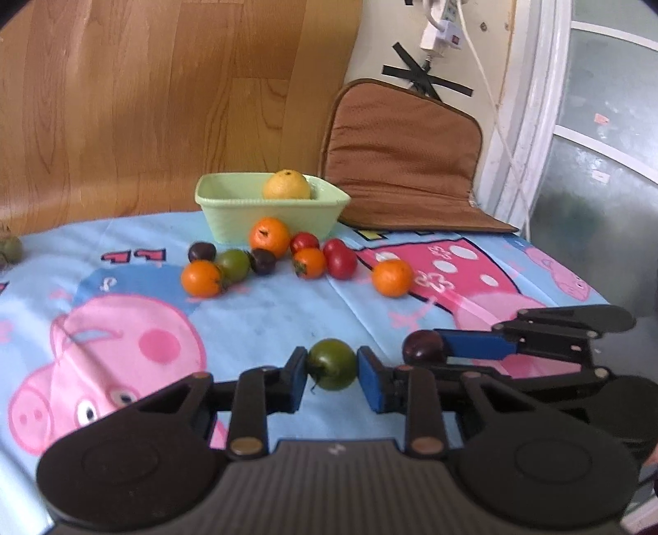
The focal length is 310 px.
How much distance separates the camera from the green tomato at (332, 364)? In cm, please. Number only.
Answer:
14.2
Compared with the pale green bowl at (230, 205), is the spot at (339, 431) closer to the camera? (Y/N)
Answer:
Y
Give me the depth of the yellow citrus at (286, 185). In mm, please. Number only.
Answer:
383
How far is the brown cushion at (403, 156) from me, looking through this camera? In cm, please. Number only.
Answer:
52.2
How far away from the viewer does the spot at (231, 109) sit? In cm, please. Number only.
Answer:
37.8
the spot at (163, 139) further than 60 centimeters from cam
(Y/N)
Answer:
N
